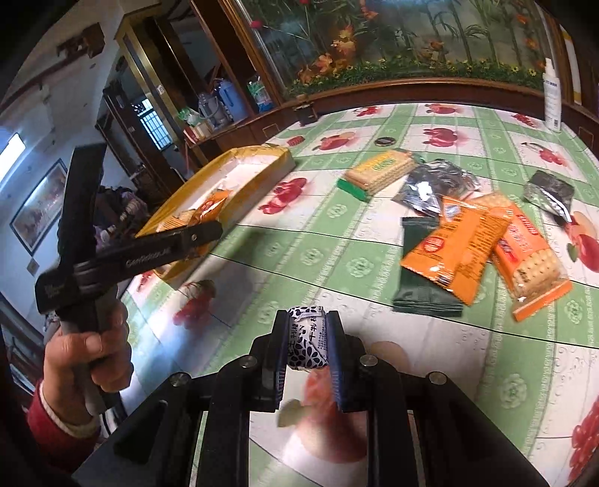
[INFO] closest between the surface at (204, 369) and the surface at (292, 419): surface at (292, 419)
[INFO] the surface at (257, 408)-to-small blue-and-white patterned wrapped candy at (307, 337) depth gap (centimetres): 4
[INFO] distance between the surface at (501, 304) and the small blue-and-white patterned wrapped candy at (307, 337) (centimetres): 14
